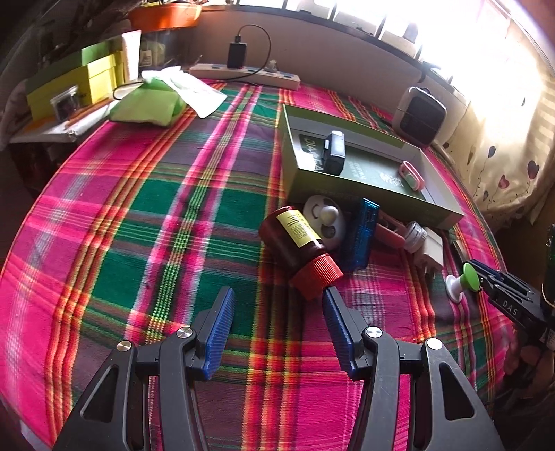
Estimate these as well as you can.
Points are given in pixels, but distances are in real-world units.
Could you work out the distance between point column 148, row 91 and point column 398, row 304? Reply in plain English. roughly 13.3 inches
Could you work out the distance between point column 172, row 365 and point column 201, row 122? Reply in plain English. roughly 10.6 inches
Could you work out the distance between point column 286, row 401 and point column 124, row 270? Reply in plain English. roughly 5.2 inches
